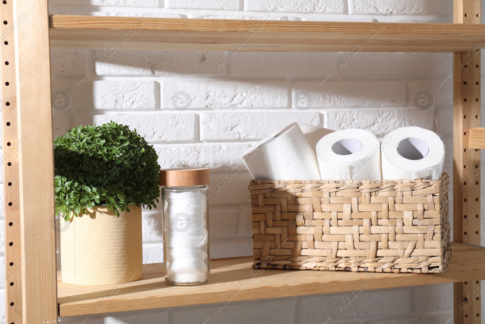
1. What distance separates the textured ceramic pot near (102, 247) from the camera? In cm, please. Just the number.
97.6
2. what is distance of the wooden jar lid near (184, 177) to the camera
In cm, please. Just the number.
97.0
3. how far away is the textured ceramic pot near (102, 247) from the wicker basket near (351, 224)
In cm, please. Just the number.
39.3
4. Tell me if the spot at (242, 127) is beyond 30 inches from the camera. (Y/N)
Y
